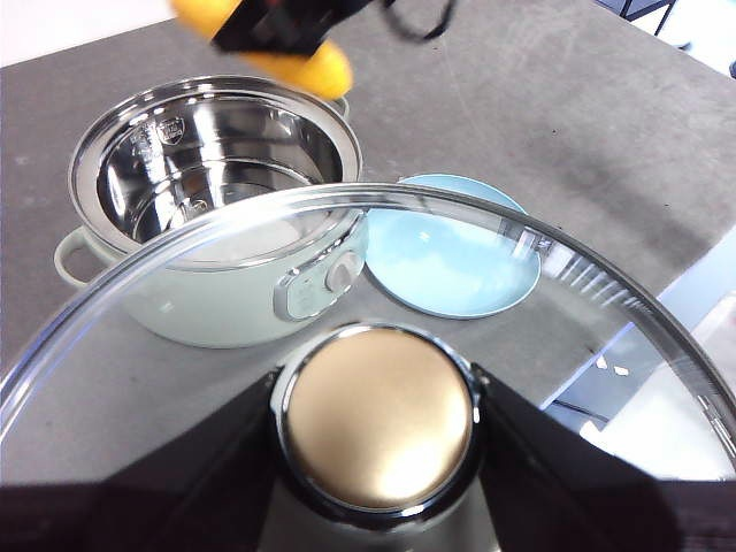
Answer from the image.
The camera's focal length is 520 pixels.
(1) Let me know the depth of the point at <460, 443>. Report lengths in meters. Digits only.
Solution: 0.096
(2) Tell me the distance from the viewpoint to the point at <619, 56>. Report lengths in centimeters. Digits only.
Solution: 85.8
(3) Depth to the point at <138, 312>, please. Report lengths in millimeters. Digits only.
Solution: 450
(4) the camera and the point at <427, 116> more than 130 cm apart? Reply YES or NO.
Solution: NO
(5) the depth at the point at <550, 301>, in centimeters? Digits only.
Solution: 55.0
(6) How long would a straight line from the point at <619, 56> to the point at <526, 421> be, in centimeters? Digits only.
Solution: 93.0
